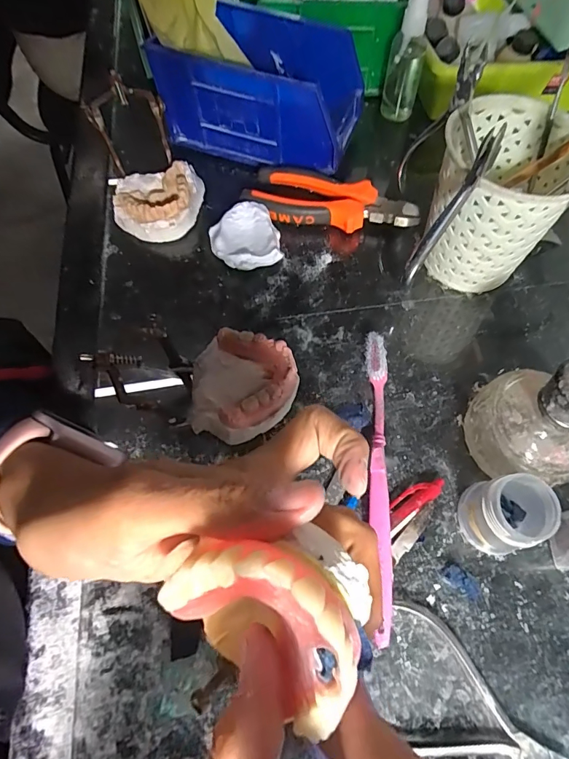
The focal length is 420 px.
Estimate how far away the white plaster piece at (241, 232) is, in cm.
35.5
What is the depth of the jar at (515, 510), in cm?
25.5
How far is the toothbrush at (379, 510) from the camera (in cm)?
27.7
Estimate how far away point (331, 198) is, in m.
0.367
